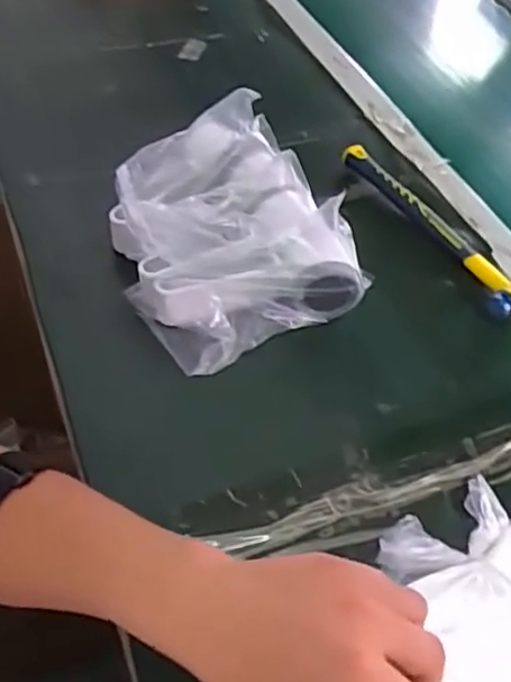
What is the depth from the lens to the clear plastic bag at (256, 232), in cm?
61.9
